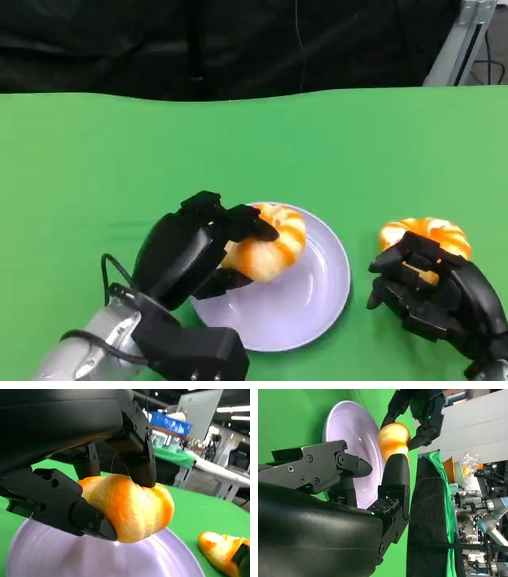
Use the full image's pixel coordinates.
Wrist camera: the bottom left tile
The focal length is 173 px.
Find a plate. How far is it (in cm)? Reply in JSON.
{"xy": [49, 560], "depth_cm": 16.5}
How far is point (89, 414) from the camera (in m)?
0.071
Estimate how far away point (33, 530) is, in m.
0.180
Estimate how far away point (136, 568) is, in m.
0.189
